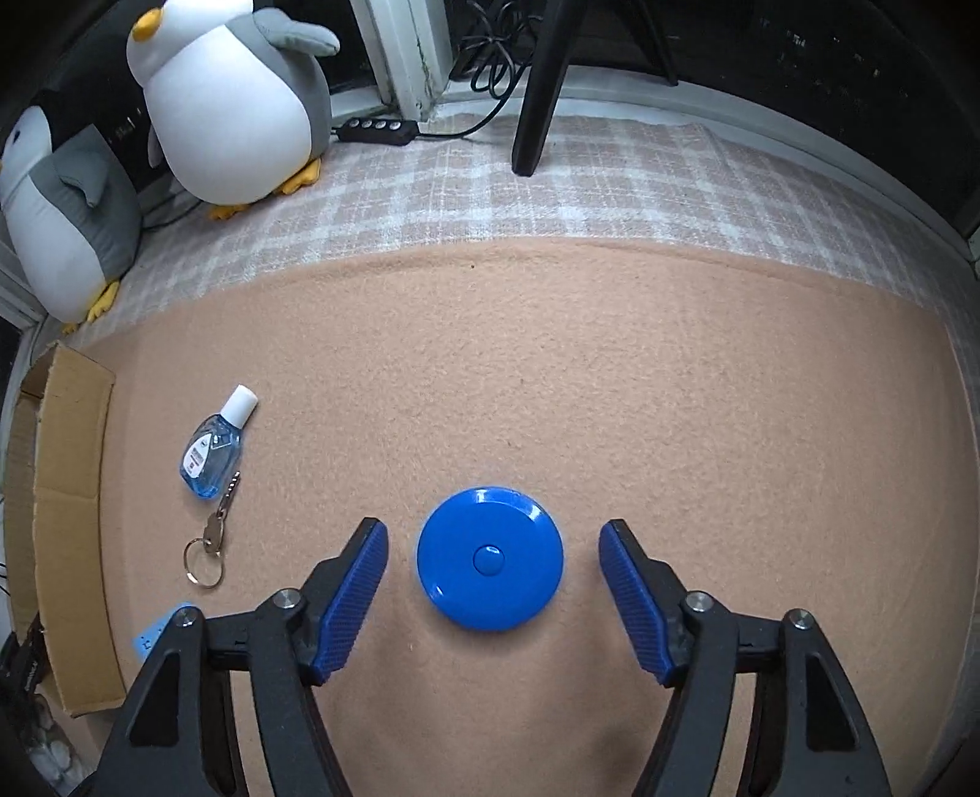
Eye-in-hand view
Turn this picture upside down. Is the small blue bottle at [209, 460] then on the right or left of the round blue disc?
right
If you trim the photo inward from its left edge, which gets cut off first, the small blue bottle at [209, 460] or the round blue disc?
the small blue bottle
